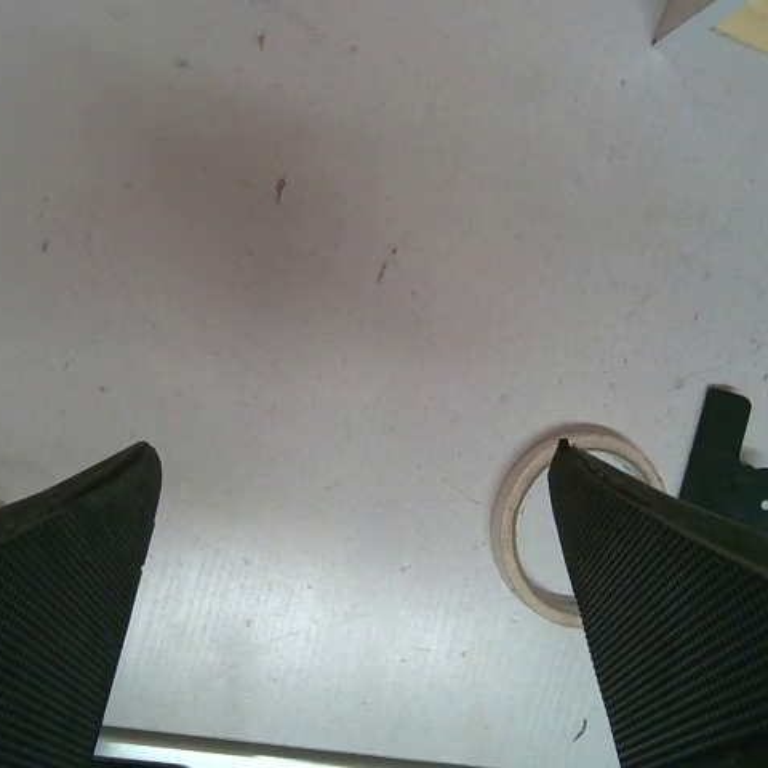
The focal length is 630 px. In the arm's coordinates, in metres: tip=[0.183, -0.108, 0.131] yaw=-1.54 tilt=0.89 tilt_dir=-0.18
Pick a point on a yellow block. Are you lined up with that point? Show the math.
Yellow block: pixel (767, 24)
Where the gripper would land if it went straight down: (282, 420)
Offset right in the picture ≈ 0.248 m
Offset up in the picture ≈ 0.200 m
Picture right, in the arm's axes = (cos(yaw), sin(yaw)) = (cos(-1.54), sin(-1.54)) = (0.031, -1.000)
Picture up, in the arm's axes = (-sin(yaw), cos(yaw)) = (1.000, 0.031)
Move = offset right × picture right + offset up × picture up = 0.248 × (0.031, -1.000) + 0.200 × (1.000, 0.031) = (0.208, -0.242) m
Goal = tip + move = (0.183, -0.108) + (0.208, -0.242) = (0.391, -0.350) m
Length of the move = √(0.208² + (-0.242)²) = 0.319 m
Lined up (within 0.02 m)? 0.319 ≥ 0.02, so no
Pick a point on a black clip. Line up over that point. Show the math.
Black clip: pixel (724, 487)
Where the gripper would land if it went straight down: (282, 420)
Offset right in the picture ≈ 0.219 m
Offset up in the picture ≈ -0.036 m
Picture right, in the arm's axes = (cos(yaw), sin(yaw)) = (cos(-1.54), sin(-1.54)) = (0.031, -1.000)
Picture up, in the arm's axes = (-sin(yaw), cos(yaw)) = (1.000, 0.031)
Move = offset right × picture right + offset up × picture up = 0.219 × (0.031, -1.000) + (-0.036) × (1.000, 0.031) = (-0.029, -0.220) m
Goal = tip + move = (0.183, -0.108) + (-0.029, -0.220) = (0.154, -0.328) m
Length of the move = √((-0.029)² + (-0.220)²) = 0.222 m
Lined up before the move (within 0.02 m)? 0.222 ≥ 0.02, so no
